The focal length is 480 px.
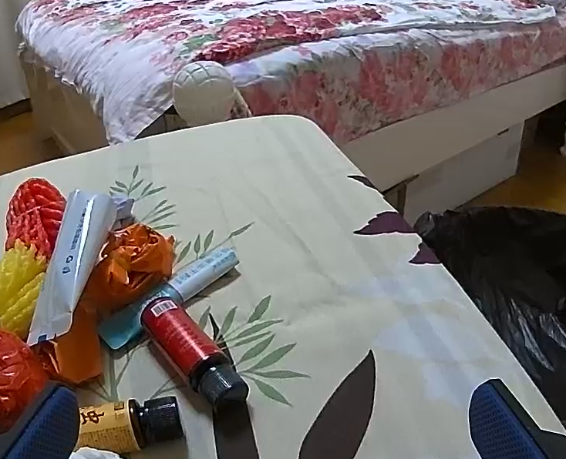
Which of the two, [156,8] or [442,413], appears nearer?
[442,413]

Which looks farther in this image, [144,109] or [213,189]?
[144,109]

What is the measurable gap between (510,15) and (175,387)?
4.616 feet

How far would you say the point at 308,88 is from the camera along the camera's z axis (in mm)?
807

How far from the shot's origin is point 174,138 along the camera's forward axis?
0.461 meters

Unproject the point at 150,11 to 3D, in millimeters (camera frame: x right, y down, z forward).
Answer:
(-351, -588, 1151)

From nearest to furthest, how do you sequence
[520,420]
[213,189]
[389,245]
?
[520,420] → [389,245] → [213,189]

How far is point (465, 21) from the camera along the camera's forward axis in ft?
3.474

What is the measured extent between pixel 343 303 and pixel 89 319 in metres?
0.142

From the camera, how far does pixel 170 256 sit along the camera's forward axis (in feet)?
0.917

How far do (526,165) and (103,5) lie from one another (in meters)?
1.671

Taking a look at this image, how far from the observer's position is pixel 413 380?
21.9 centimetres

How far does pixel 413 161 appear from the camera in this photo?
1.115 metres

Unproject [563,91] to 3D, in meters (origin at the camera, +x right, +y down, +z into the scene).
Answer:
(1.083, -0.548, 1.561)

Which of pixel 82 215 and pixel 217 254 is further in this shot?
pixel 217 254

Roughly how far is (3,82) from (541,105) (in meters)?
2.806

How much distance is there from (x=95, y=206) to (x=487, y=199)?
1.454 meters

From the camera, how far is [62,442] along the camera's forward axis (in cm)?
9.4

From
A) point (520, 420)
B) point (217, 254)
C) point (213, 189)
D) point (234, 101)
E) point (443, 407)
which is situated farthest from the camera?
point (234, 101)

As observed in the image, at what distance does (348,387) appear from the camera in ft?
0.713

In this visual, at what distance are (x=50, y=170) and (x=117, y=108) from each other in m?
0.305

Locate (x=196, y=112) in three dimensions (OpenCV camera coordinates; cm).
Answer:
(-12.4, -17.0, 66.4)

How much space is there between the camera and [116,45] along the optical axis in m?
0.881
